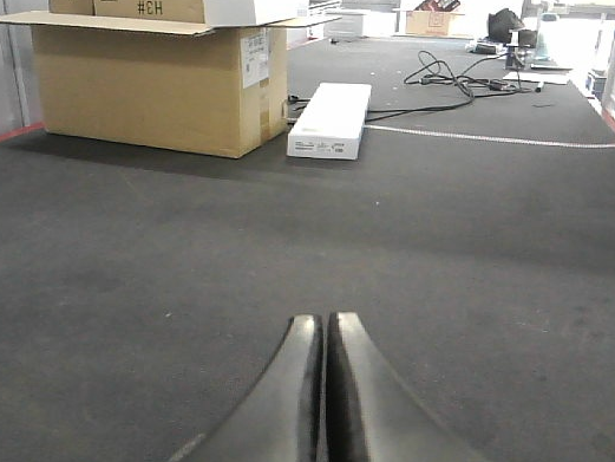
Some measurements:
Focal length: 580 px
1. If you stretched a string from the spot at (436, 411) straight to the spot at (77, 157), how long would it be? (Unit: mm) Answer in JSON.
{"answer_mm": 884}
2. If you stretched a string from the spot at (557, 160) straight to the spot at (450, 147), how long would it be? (Unit: mm) Answer in JSON.
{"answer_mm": 216}
3. If you stretched a string from the spot at (495, 424) straight to the spot at (469, 104), how long would it be? (Unit: mm) Answer in JSON.
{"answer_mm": 1333}
